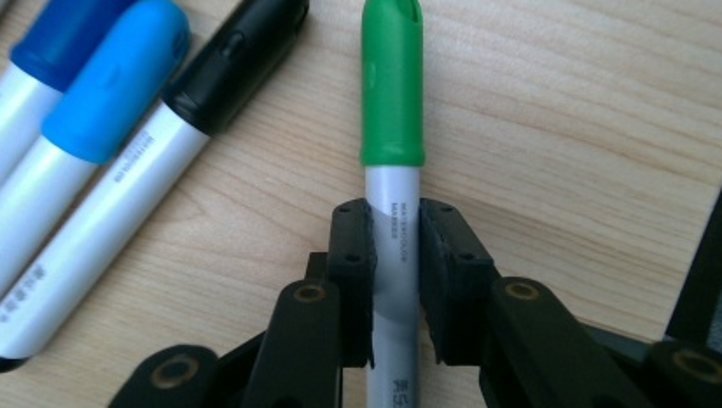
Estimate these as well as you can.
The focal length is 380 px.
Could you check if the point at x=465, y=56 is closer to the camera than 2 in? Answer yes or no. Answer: no
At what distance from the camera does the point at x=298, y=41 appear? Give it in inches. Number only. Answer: 4.4
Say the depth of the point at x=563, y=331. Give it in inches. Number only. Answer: 2.3
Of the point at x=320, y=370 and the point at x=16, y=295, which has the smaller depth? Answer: point at x=320, y=370
